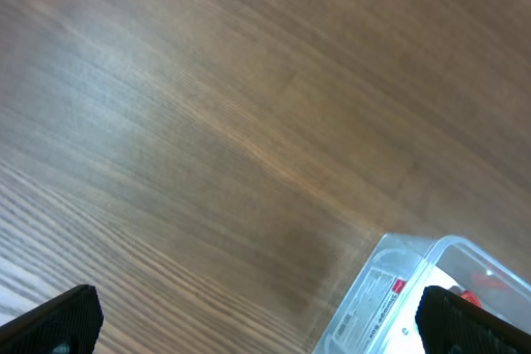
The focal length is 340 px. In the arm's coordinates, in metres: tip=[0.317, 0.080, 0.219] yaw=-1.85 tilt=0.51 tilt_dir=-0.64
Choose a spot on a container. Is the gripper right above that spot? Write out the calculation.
Container: at (370, 337)
Spot straight below the gripper: (213, 220)
Offset right in the image ≈ 0.122 m
Offset up in the image ≈ -0.087 m
Image right, in the arm's axes = (cos(yaw), sin(yaw)) = (cos(-1.85), sin(-1.85)) = (-0.276, -0.961)
Image up, in the arm's axes = (-sin(yaw), cos(yaw)) = (0.961, -0.276)
Move = offset right × image right + offset up × image up = 0.122 × (-0.276, -0.961) + (-0.087) × (0.961, -0.276) = (-0.117, -0.093) m
New position = tip + move = (0.317, 0.080) + (-0.117, -0.093) = (0.200, -0.013) m
Length of the move = √((-0.117)² + (-0.093)²) = 0.149 m
Lined up (within 0.02 m)? 0.149 ≥ 0.02, so no
